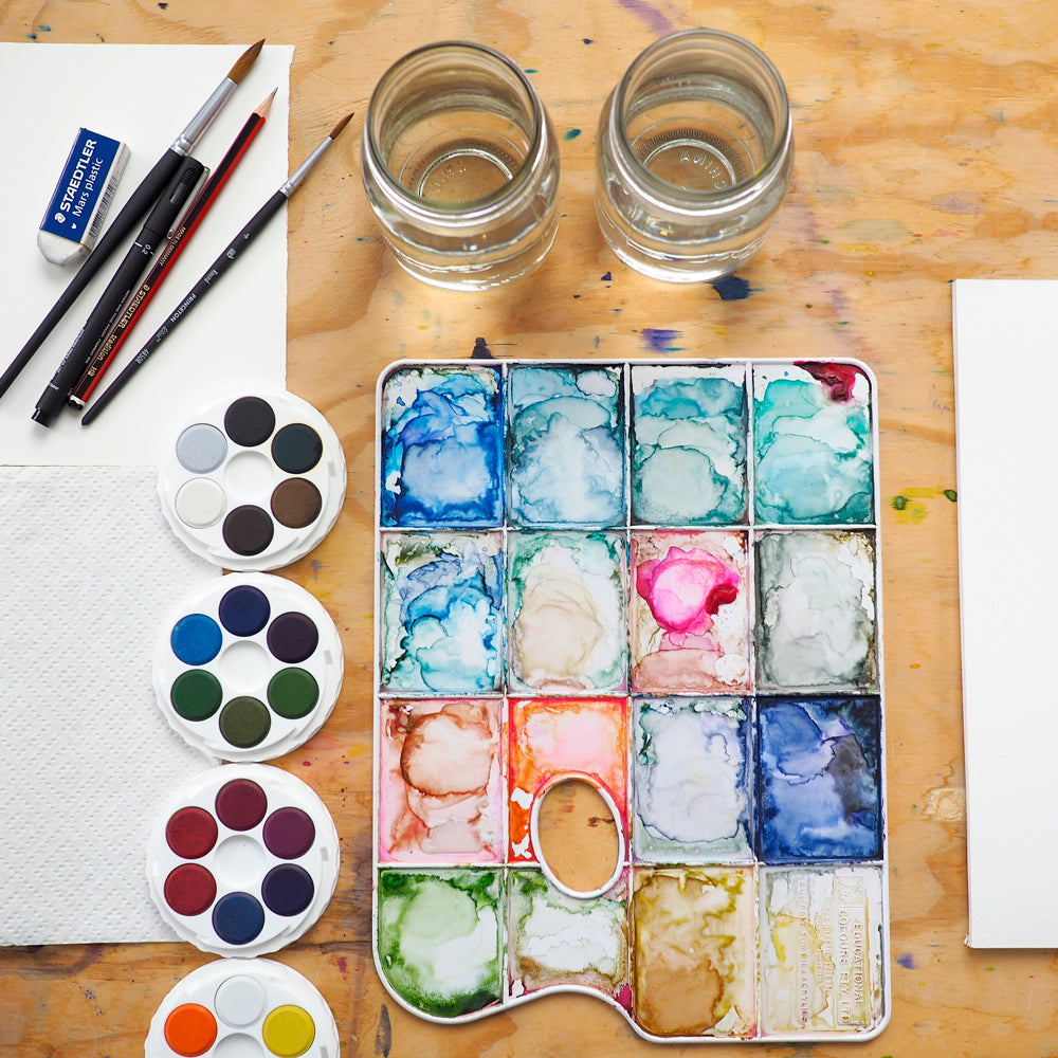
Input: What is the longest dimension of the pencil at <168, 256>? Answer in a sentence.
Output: The estimated length of the pencil at <168, 256> is 6.8 inches.
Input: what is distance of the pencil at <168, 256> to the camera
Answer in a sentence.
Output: In camera coordinates, the pencil at <168, 256> has a depth of 23.8 inches.
